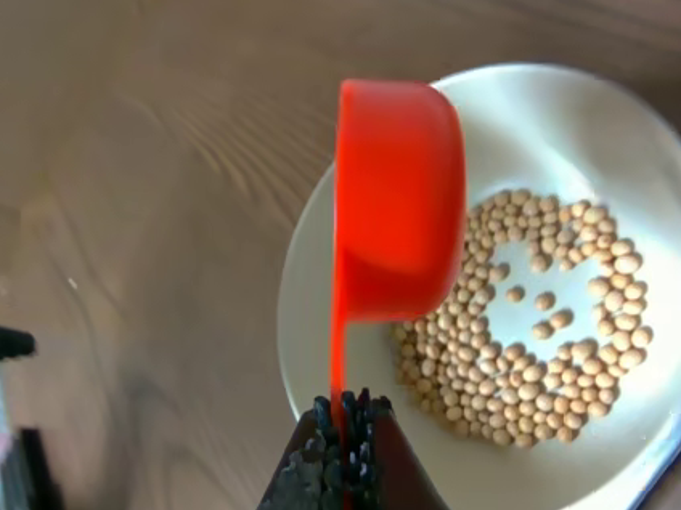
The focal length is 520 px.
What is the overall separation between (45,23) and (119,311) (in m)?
0.471

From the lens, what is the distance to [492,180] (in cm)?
24.4

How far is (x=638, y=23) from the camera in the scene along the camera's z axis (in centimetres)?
27.4

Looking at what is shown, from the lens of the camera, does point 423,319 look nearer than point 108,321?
Yes

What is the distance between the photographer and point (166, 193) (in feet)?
1.828

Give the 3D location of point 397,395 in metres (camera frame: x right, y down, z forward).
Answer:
(0.027, 0.067, 0.247)

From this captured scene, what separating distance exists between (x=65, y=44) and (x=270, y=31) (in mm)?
431

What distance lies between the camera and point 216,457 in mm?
391

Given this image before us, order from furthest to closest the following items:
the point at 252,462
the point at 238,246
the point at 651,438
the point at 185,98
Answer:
the point at 185,98
the point at 238,246
the point at 252,462
the point at 651,438

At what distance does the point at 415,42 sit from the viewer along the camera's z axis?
0.377m

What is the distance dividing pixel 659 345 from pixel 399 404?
110 mm

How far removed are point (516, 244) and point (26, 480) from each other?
1.861 ft

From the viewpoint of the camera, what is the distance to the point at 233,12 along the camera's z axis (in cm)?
57.2

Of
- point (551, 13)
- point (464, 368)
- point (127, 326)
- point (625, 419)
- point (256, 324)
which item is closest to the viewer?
point (625, 419)

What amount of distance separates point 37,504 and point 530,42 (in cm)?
60.2

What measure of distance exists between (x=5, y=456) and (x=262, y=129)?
1.606ft

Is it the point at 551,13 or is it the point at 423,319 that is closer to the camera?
the point at 423,319

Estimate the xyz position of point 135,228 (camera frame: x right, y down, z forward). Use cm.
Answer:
(-22.9, -3.0, 58.0)

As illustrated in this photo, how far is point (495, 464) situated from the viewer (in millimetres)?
206

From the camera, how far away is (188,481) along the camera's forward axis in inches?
15.92

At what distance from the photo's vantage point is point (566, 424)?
0.659ft

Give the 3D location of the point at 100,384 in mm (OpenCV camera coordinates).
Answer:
(-251, 135, 536)

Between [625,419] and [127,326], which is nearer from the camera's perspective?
[625,419]
